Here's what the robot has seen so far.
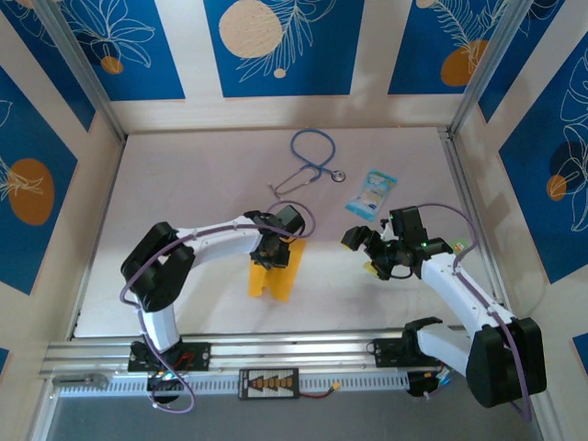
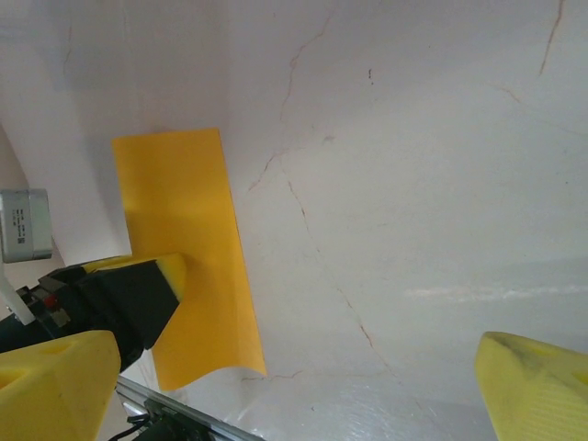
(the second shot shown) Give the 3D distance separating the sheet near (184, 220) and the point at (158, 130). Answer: 7.3 centimeters
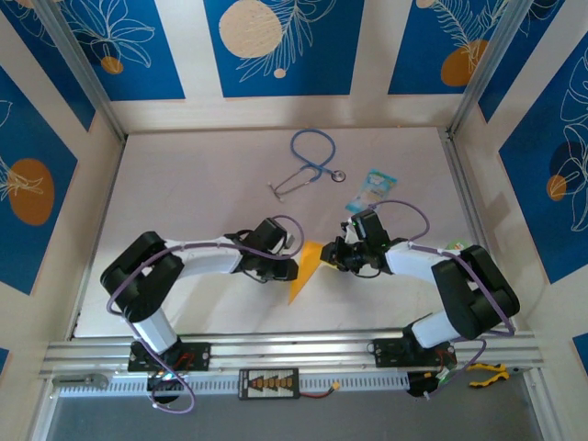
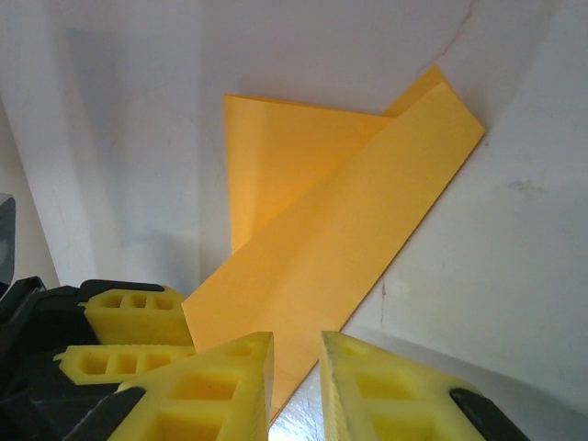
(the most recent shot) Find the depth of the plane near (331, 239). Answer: 10.4 centimeters
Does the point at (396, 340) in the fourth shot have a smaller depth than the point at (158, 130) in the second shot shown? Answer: yes
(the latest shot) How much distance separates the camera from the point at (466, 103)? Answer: 7.3 centimeters
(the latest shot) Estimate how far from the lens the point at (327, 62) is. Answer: 9.5 centimeters
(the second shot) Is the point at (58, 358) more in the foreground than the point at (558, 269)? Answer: yes
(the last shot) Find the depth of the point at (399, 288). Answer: 9.7 centimeters
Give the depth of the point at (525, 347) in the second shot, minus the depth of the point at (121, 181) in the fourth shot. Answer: -16.2 centimeters
